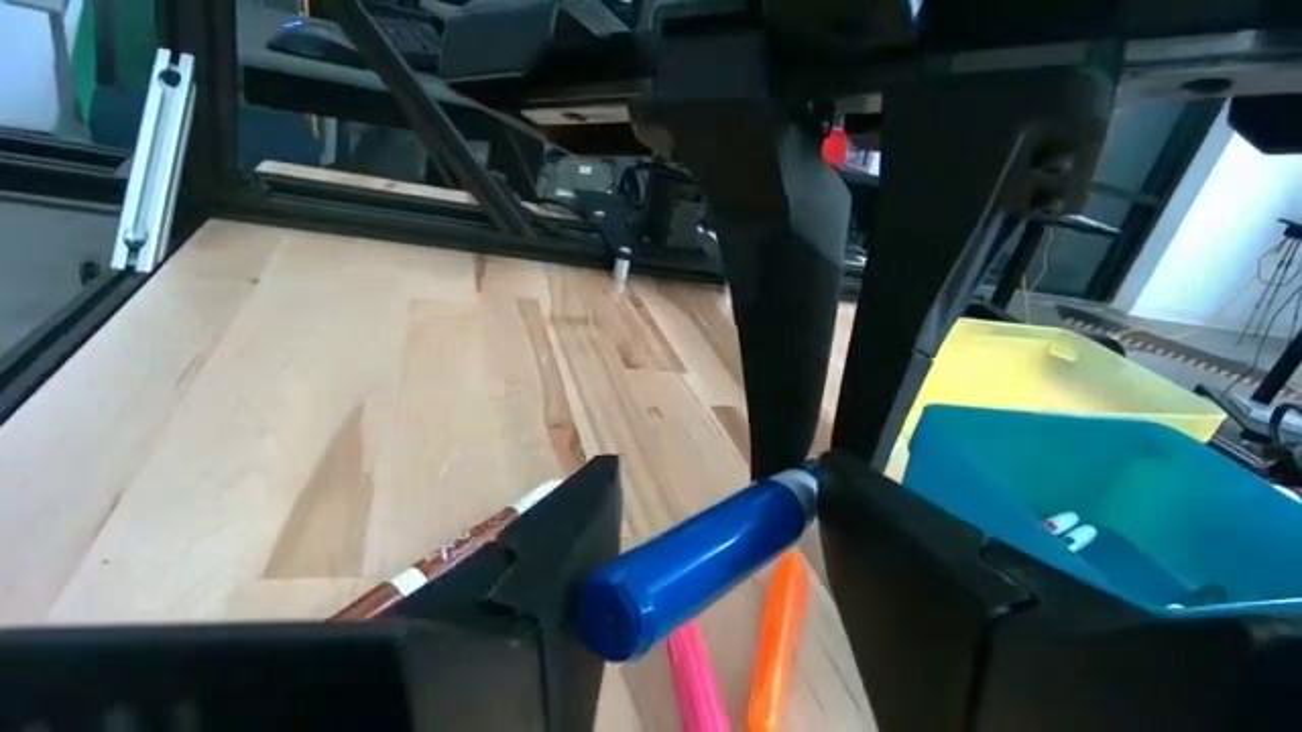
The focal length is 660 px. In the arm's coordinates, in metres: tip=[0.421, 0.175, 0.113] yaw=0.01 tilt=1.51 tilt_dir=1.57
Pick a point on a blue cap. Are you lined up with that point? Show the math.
Blue cap: pixel (688, 564)
Spot straight below the gripper: below the image
Gap right in the image ≈ -0.008 m
Gap up in the image ≈ -0.028 m (as if seen from straight overhead; perspective puts the point's pixel above the landing spot)
Image right, in the arm's axes = (cos(yaw), sin(yaw)) = (cos(0.01), sin(0.01)) = (1.000, 0.010)
Image up, in the arm's axes = (-sin(yaw), cos(yaw)) = (-0.010, 1.000)
Move = gap right · image right + gap up · image up = -0.008 · (1.000, 0.010) + (-0.028) · (-0.010, 1.000) = (-0.008, -0.028) m
New position = tip + move = (0.421, 0.175) + (-0.008, -0.028) = (0.413, 0.147) m
Distance to move = √((-0.008)² + (-0.028)²) = 0.029 m
Lined up (within 0.02 m)? 0.029 ≥ 0.02, so no
